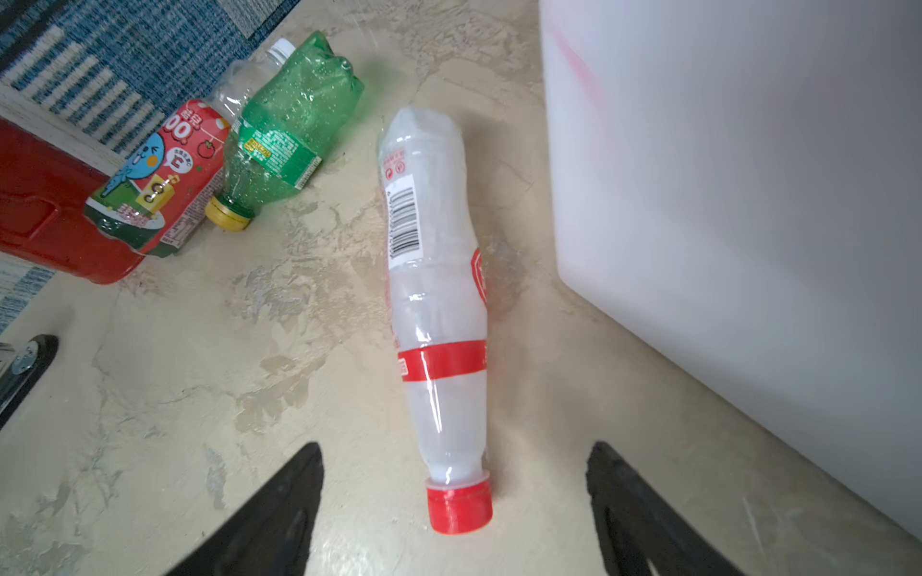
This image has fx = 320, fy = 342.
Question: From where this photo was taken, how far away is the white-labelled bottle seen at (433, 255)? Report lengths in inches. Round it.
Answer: 6

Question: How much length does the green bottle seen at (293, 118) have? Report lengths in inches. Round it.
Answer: 6

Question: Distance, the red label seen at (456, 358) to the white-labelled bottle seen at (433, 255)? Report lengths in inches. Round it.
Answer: 2

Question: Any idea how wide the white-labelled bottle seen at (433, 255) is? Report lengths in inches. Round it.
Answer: 2

